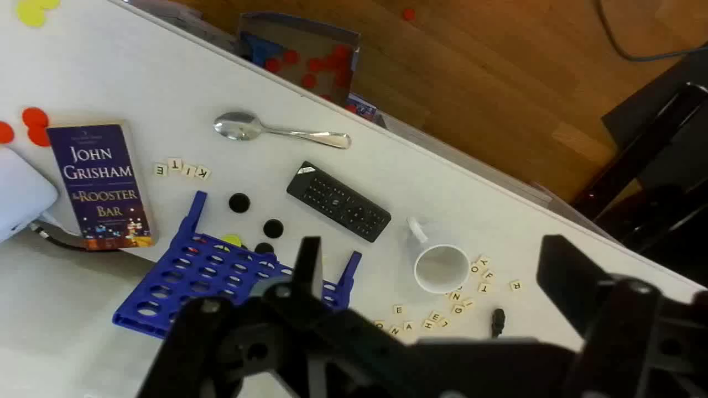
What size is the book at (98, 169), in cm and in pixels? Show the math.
Physical size ≈ 19.1 cm
Edges: (86, 125), (120, 247)
Apparent size = √((120 − 86)² + (247 − 125)²) = 127 px
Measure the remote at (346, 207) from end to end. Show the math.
Physical size ≈ 16.0 cm
Edges: (295, 175), (382, 230)
Apparent size = √((382 − 295)² + (230 − 175)²) = 103 px
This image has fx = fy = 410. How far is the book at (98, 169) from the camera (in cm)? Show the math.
Distance = focal length × physical size ÷ apparent size = 410 × 19.1 ÷ 127 = 61.7 cm
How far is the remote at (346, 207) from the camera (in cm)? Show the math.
Distance = focal length × physical size ÷ apparent size = 410 × 16.0 ÷ 103 = 63.7 cm
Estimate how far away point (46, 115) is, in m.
0.58
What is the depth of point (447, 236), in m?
0.60
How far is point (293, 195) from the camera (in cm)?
61.7
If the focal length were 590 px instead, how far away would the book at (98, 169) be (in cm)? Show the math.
Distance = focal length × physical size ÷ apparent size = 590 × 19.1 ÷ 127 = 88.7 cm
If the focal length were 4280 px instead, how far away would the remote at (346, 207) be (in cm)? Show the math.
Distance = focal length × physical size ÷ apparent size = 4280 × 16.0 ÷ 103 = 664.9 cm
